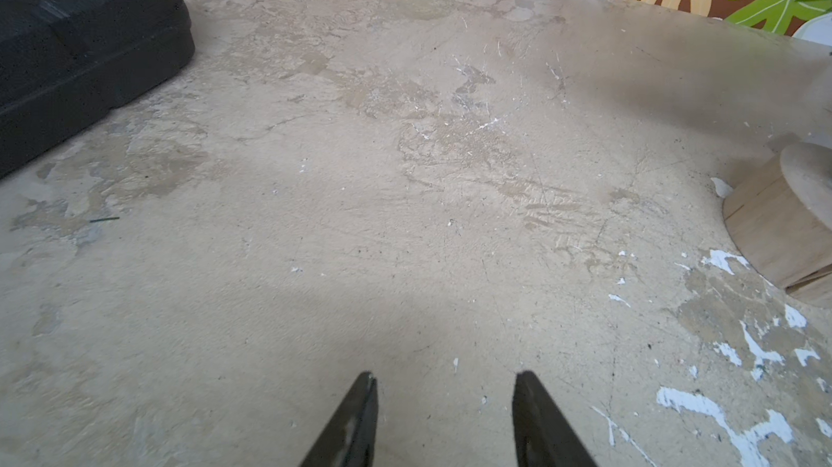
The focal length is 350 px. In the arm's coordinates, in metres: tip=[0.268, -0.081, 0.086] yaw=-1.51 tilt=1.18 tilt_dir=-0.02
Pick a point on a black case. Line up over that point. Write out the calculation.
Black case: pixel (70, 23)
Going straight down, the gripper lands at: (415, 438)
Error right in the picture ≈ -0.199 m
Error up in the picture ≈ 0.164 m
Picture right, in the arm's axes = (cos(yaw), sin(yaw)) = (cos(-1.51), sin(-1.51)) = (0.061, -0.998)
Picture up, in the arm's axes = (-sin(yaw), cos(yaw)) = (0.998, 0.061)
Move = error right × picture right + error up × picture up = -0.199 × (0.061, -0.998) + 0.164 × (0.998, 0.061) = (0.152, 0.209) m
Target = tip + move = (0.268, -0.081) + (0.152, 0.209) = (0.420, 0.128) m
Length of the move = √(0.152² + 0.209²) = 0.258 m
Lined up before the move (within 0.02 m)? 0.258 ≥ 0.02, so no
